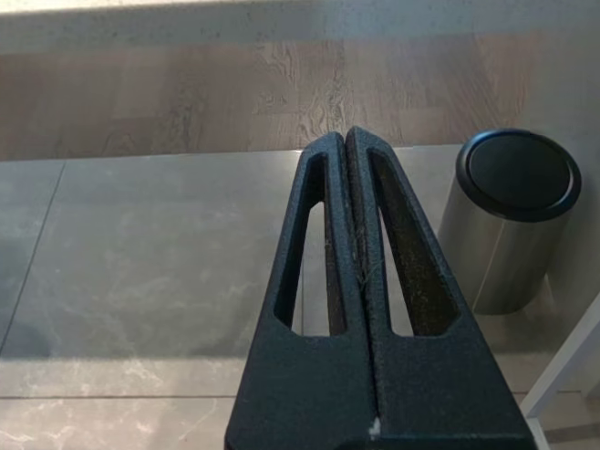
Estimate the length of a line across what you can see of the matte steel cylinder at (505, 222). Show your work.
Real size ≈ 19.3 cm
Edge pixels: (448, 198), (557, 245)
Apparent size = √((557 − 448)² + (245 − 198)²) = 119 px
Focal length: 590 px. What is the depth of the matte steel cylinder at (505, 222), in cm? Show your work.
Depth = focal length × real size ÷ apparent size = 590 × 19.3 ÷ 119 = 95.7 cm
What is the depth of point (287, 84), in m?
1.559
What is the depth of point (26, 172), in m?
1.415
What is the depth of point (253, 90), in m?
1.551
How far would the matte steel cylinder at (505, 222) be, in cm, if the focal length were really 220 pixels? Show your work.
Depth = focal length × real size ÷ apparent size = 220 × 19.3 ÷ 119 = 35.7 cm
